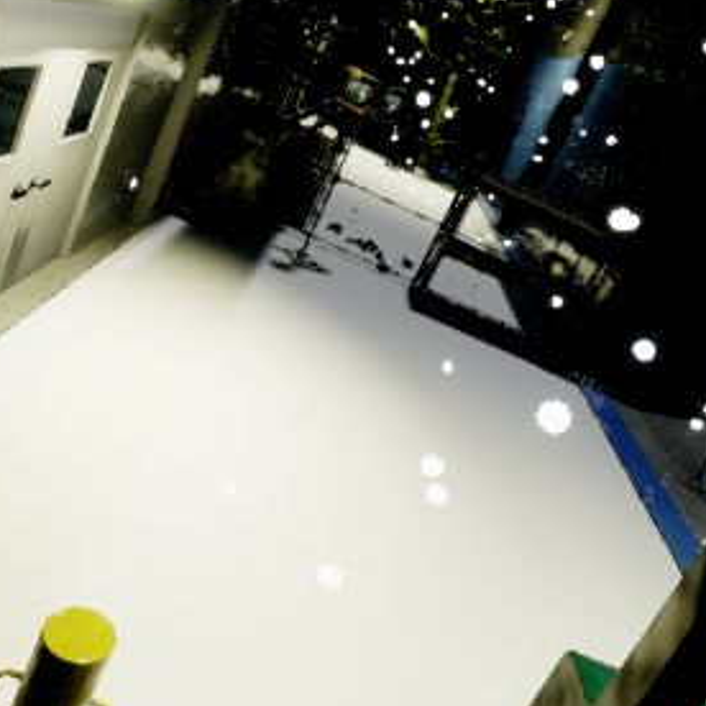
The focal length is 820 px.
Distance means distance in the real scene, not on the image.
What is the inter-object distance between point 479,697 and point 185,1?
6.79m

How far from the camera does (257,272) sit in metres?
10.4

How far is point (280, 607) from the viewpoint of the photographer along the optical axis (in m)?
5.01

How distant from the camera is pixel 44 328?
6.78 meters

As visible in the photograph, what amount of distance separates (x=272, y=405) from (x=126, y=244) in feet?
10.4

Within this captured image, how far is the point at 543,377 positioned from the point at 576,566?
4927 millimetres

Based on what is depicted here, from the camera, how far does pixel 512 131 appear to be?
91.0 ft

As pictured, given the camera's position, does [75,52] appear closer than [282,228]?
Yes

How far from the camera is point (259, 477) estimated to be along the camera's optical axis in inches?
243

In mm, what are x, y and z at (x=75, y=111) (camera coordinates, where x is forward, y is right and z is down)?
(6707, -2275, -2003)

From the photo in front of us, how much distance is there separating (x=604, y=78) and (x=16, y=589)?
18766 millimetres

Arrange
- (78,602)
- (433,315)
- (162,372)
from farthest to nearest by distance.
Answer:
1. (433,315)
2. (162,372)
3. (78,602)

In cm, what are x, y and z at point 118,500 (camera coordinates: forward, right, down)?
(525, -146, 91)

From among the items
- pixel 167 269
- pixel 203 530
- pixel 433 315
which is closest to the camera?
pixel 203 530

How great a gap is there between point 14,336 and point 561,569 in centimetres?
483

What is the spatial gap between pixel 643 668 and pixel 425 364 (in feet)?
24.8

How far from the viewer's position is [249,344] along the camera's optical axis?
27.2ft

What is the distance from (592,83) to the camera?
2034cm

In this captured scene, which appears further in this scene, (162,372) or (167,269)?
(167,269)

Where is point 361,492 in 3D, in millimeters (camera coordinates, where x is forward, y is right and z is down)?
(6631, 80, 1099)

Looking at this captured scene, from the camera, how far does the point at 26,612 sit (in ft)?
13.7

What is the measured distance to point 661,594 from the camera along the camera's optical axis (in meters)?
7.31

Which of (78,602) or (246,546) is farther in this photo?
(246,546)
